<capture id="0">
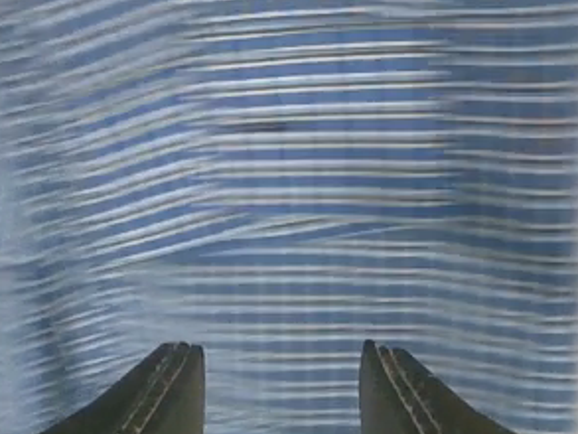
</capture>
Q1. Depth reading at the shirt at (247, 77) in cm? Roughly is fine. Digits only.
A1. 21

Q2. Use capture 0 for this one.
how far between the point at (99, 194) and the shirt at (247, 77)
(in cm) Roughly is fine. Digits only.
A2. 6

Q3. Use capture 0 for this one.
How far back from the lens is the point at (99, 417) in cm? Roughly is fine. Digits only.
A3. 10

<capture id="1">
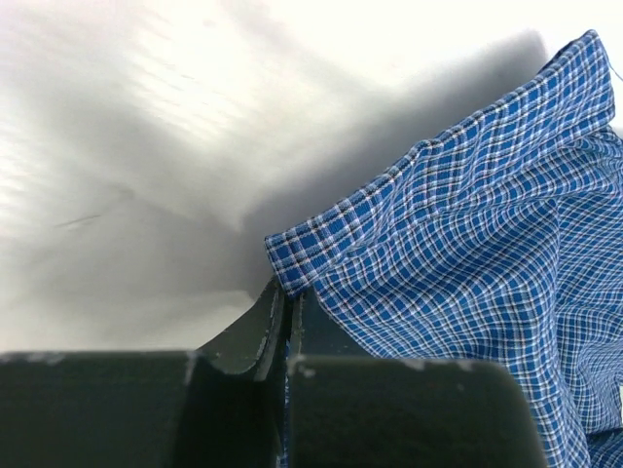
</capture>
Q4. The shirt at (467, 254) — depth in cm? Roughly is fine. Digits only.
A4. 17

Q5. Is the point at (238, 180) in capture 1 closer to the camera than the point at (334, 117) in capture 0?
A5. Yes

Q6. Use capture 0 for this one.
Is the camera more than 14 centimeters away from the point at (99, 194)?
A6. Yes

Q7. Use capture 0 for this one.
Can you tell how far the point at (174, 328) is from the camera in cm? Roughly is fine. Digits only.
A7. 25

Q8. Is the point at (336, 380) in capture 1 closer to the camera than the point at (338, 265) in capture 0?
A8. Yes

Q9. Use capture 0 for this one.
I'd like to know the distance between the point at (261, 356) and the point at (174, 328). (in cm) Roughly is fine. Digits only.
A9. 3

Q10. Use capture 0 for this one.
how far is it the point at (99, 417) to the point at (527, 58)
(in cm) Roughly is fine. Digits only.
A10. 14

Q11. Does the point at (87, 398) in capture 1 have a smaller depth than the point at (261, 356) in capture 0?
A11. Yes

